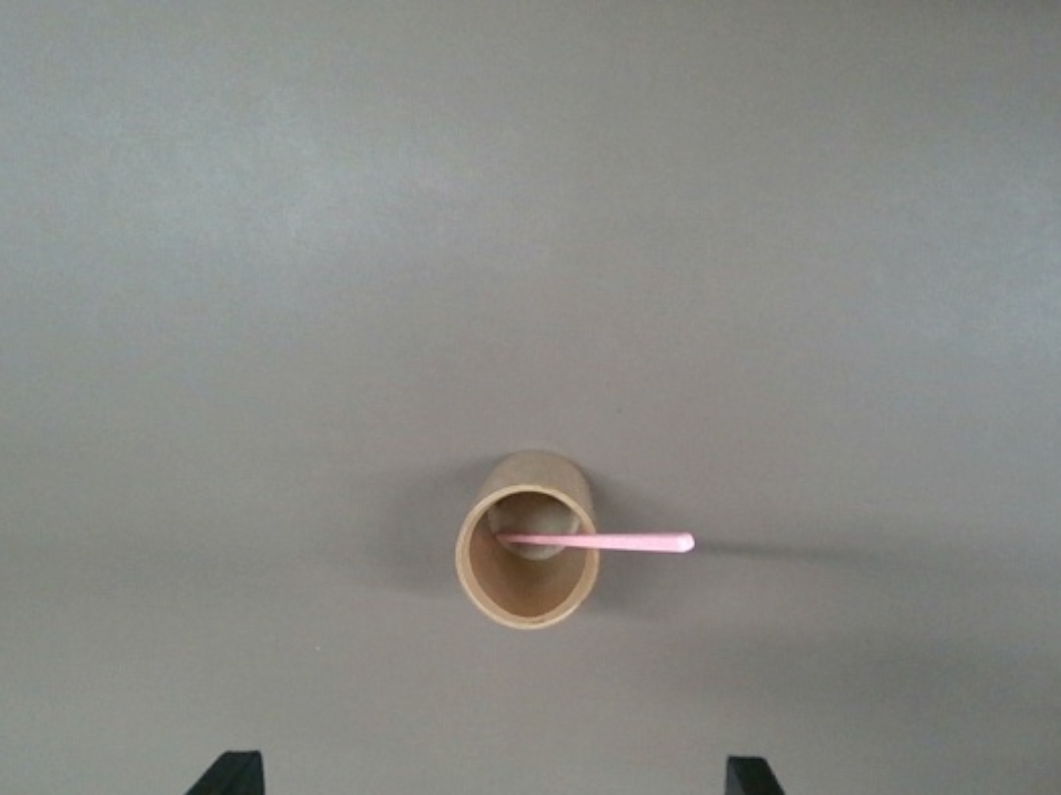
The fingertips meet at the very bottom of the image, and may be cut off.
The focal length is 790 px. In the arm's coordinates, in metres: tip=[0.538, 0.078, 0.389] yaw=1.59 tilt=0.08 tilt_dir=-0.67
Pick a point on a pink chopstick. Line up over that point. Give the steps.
Pink chopstick: pixel (582, 541)
Spot straight below the gripper: (562, 473)
Offset right in the picture: about 0.015 m
Offset up in the picture: about -0.017 m
Picture right, in the arm's axes = (cos(yaw), sin(yaw)) = (cos(1.59), sin(1.59)) = (-0.019, 1.000)
Picture up, in the arm's axes = (-sin(yaw), cos(yaw)) = (-1.000, -0.019)
Move = offset right * picture right + offset up * picture up = 0.015 * (-0.019, 1.000) + (-0.017) * (-1.000, -0.019) = (0.017, 0.015) m
New position = tip + move = (0.538, 0.078) + (0.017, 0.015) = (0.555, 0.093) m
Distance to move = sqrt(0.017^2 + 0.015^2) = 0.023 m
Lined up to begin with (within 0.02 m)? 0.023 >= 0.02, so no
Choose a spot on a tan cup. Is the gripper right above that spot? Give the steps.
Tan cup: pixel (529, 587)
Spot straight below the gripper: (562, 473)
Offset right in the picture: about -0.019 m
Offset up in the picture: about -0.061 m
Picture right, in the arm's axes = (cos(yaw), sin(yaw)) = (cos(1.59), sin(1.59)) = (-0.019, 1.000)
Picture up, in the arm's axes = (-sin(yaw), cos(yaw)) = (-1.000, -0.019)
Move = offset right * picture right + offset up * picture up = -0.019 * (-0.019, 1.000) + (-0.061) * (-1.000, -0.019) = (0.061, -0.018) m
New position = tip + move = (0.538, 0.078) + (0.061, -0.018) = (0.599, 0.060) m
Distance to move = sqrt(0.061^2 + (-0.018)^2) = 0.064 m
Lined up (within 0.02 m)? 0.064 >= 0.02, so no
